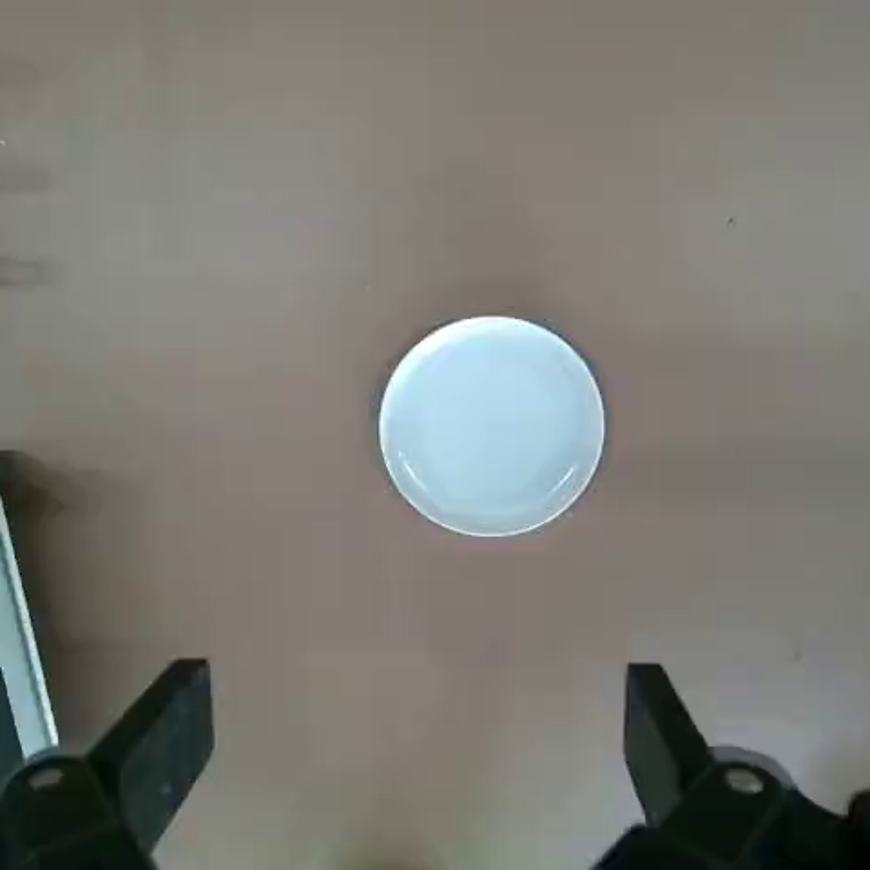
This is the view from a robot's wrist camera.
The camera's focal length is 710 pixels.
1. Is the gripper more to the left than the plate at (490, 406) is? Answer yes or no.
Yes
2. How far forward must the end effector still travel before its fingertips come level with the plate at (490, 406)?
Approx. 44.5 cm.
